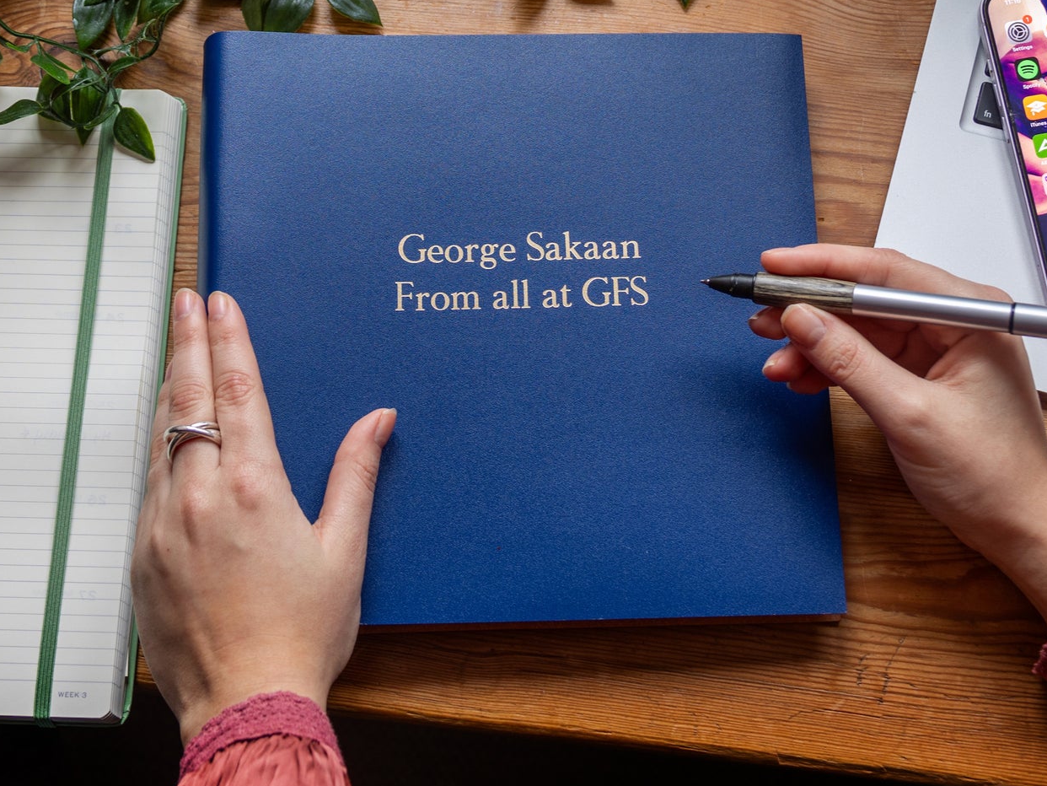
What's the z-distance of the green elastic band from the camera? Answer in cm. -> 59.2 centimetres.
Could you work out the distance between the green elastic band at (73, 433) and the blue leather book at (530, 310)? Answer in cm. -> 19.1 centimetres.
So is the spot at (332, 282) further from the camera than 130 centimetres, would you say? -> No.
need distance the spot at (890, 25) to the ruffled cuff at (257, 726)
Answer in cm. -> 39.5 centimetres.
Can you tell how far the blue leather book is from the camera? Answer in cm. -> 59.8 centimetres.
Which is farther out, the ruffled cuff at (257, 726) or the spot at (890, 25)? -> The spot at (890, 25).
